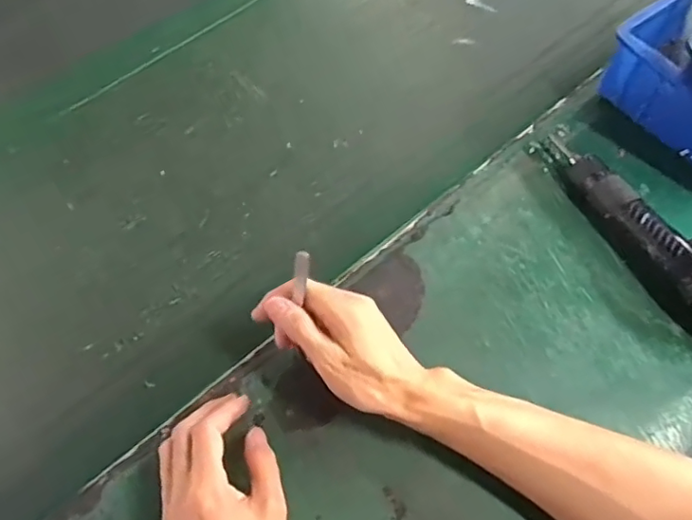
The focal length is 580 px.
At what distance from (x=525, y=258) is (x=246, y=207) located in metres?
0.27

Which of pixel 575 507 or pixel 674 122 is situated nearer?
pixel 575 507

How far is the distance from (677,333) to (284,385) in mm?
322

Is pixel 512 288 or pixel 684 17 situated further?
pixel 684 17

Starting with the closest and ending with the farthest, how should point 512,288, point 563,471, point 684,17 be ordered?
1. point 563,471
2. point 512,288
3. point 684,17

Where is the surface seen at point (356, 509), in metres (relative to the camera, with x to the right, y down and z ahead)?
(0.008, 0.178, 0.423)

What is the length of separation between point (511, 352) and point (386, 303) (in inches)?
4.40

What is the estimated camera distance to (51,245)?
70.5 centimetres

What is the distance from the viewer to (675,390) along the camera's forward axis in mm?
456

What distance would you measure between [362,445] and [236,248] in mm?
218

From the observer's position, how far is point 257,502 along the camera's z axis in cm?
38.8

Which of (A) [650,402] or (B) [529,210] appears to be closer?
(A) [650,402]

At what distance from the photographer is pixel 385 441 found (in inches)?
17.67

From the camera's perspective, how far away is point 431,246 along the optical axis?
52.7 cm

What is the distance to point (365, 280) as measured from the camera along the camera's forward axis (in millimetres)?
517

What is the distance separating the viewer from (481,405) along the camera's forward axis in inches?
16.22

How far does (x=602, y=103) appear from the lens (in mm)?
596

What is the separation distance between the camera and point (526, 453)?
0.39m

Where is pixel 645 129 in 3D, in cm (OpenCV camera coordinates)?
(29.8, -13.0, 57.3)

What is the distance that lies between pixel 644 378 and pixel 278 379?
291 millimetres

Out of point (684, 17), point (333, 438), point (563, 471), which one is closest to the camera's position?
point (563, 471)

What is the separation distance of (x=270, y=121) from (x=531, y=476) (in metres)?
0.42

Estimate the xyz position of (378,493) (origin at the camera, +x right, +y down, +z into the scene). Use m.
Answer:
(0.024, 0.171, 0.430)
